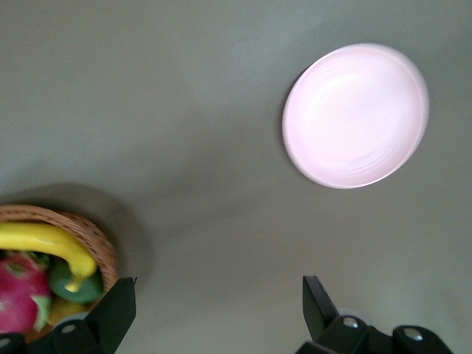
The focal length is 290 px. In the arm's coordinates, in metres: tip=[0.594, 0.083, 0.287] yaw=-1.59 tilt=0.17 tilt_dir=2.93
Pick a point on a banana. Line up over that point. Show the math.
Banana: pixel (18, 236)
Going straight down, the gripper lands at: (235, 164)
Offset right in the picture ~ -0.312 m
Offset up in the picture ~ -0.091 m
Picture right, in the arm's axes = (cos(yaw), sin(yaw)) = (cos(-1.59), sin(-1.59)) = (-0.019, -1.000)
Picture up, in the arm's axes = (-sin(yaw), cos(yaw)) = (1.000, -0.019)
Move = offset right * picture right + offset up * picture up = -0.312 * (-0.019, -1.000) + (-0.091) * (1.000, -0.019) = (-0.085, 0.314) m
New position = tip + move = (0.594, 0.083) + (-0.085, 0.314) = (0.509, 0.397) m
Length of the move = sqrt((-0.085)**2 + 0.314**2) = 0.325 m
Lined up before moving (within 0.02 m)? 0.325 >= 0.02, so no
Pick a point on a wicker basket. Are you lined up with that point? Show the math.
Wicker basket: pixel (74, 224)
Going straight down, the gripper lands at: (235, 164)
Offset right in the picture ~ -0.227 m
Offset up in the picture ~ -0.071 m
Picture right, in the arm's axes = (cos(yaw), sin(yaw)) = (cos(-1.59), sin(-1.59)) = (-0.019, -1.000)
Picture up, in the arm's axes = (-sin(yaw), cos(yaw)) = (1.000, -0.019)
Move = offset right * picture right + offset up * picture up = -0.227 * (-0.019, -1.000) + (-0.071) * (1.000, -0.019) = (-0.067, 0.228) m
New position = tip + move = (0.594, 0.083) + (-0.067, 0.228) = (0.527, 0.311) m
Length of the move = sqrt((-0.067)**2 + 0.228**2) = 0.238 m
Lined up (within 0.02 m)? 0.238 >= 0.02, so no
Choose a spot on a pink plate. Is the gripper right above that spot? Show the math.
Pink plate: pixel (356, 110)
Going straight down, the gripper lands at: (235, 164)
Offset right in the picture ~ 0.175 m
Offset up in the picture ~ 0.081 m
Picture right, in the arm's axes = (cos(yaw), sin(yaw)) = (cos(-1.59), sin(-1.59)) = (-0.019, -1.000)
Picture up, in the arm's axes = (-sin(yaw), cos(yaw)) = (1.000, -0.019)
Move = offset right * picture right + offset up * picture up = 0.175 * (-0.019, -1.000) + 0.081 * (1.000, -0.019) = (0.078, -0.177) m
New position = tip + move = (0.594, 0.083) + (0.078, -0.177) = (0.672, -0.094) m
Length of the move = sqrt(0.078**2 + (-0.177)**2) = 0.193 m
Lined up (within 0.02 m)? 0.193 >= 0.02, so no
